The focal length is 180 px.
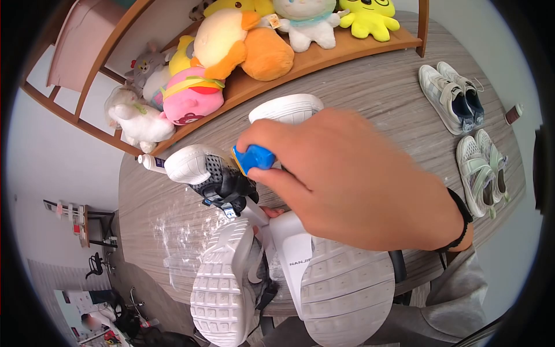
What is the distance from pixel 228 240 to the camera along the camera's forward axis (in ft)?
0.682

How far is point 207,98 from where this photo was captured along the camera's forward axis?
36.2 centimetres

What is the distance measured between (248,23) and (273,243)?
44.6 centimetres

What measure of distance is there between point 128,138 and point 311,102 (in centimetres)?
61.3

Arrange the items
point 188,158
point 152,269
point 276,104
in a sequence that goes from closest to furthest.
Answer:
point 276,104 → point 188,158 → point 152,269

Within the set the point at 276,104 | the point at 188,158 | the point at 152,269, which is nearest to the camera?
the point at 276,104

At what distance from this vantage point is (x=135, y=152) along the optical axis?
46.5cm

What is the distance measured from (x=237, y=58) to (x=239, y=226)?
310 millimetres

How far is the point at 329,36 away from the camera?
0.325 metres

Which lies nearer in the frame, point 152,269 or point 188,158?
point 188,158

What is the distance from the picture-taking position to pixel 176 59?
0.393 metres

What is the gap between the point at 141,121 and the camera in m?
0.363

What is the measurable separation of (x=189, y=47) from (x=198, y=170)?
446 millimetres

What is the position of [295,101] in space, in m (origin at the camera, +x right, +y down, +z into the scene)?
(0.015, -0.058, 0.143)

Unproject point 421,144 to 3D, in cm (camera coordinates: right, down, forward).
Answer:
(30.3, -5.5, 28.2)

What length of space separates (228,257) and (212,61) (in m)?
0.381

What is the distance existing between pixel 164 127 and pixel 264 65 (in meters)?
0.314

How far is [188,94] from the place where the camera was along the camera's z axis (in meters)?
0.337

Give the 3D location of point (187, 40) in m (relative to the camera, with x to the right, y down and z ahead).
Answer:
(-0.273, -0.393, 0.377)

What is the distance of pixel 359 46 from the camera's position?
0.322 m

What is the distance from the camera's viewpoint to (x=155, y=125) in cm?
38.4

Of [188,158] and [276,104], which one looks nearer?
[276,104]
